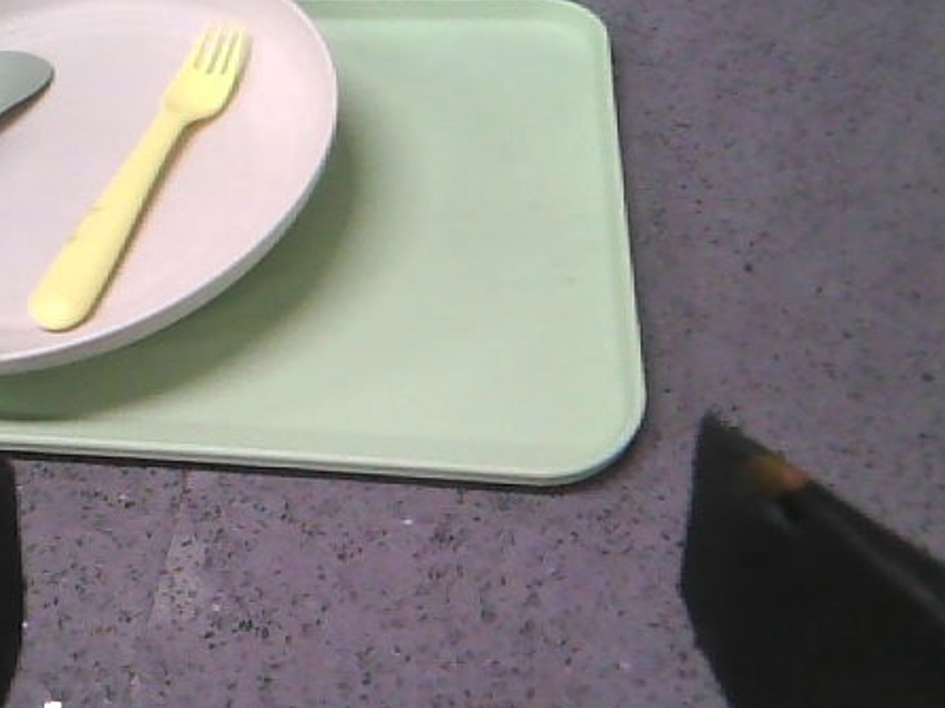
If this photo were printed on thin paper, held up to a light and viewed from the back, on which side would the plate located at (113, 15) be: left or right?
Answer:
Right
Turning the camera which way, left or right, would fail to move the plate located at (113, 15) toward the centre of the frame?
Answer:
Right
